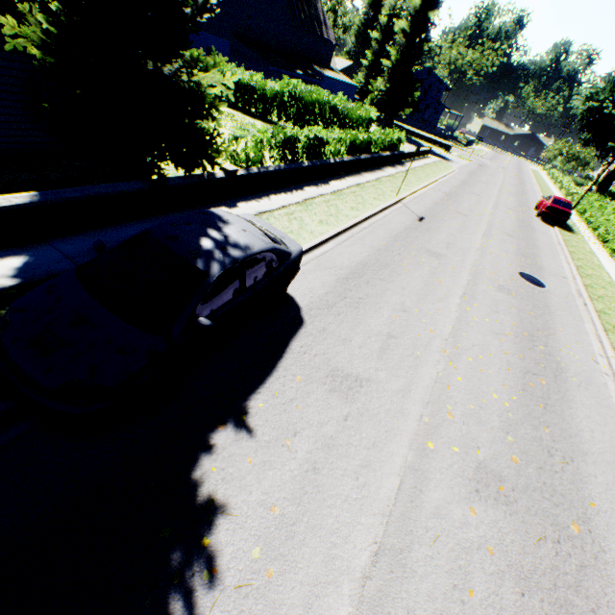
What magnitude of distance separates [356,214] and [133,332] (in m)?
10.2

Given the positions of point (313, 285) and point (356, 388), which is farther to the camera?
point (313, 285)

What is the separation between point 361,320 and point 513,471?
3.79 m

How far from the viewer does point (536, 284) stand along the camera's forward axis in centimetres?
1212

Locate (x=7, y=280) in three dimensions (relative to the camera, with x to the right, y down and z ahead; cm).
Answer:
(-489, -45, 501)

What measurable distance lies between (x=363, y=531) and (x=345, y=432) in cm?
127

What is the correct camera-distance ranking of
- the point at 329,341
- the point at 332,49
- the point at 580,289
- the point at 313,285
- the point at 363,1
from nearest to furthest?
the point at 329,341, the point at 313,285, the point at 580,289, the point at 332,49, the point at 363,1

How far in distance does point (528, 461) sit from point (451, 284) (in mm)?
5755

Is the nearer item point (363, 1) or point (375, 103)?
point (375, 103)

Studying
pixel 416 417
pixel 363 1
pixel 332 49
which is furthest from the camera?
pixel 363 1

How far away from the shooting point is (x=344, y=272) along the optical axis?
8.56 metres

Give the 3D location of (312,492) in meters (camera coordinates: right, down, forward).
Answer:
(0.07, 2.37, 3.93)

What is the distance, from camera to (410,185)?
19.0 m

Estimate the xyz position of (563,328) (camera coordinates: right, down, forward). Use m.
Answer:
(8.15, 0.66, 9.79)

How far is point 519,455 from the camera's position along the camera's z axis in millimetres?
5348

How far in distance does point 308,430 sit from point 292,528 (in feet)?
4.18

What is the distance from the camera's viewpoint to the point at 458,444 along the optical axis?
16.9ft

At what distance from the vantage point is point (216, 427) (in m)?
4.23

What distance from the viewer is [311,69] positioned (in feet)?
117

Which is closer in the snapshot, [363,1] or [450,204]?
[450,204]

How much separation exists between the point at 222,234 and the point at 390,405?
405 cm

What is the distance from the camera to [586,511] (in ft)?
16.0

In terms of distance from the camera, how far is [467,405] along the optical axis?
19.4ft
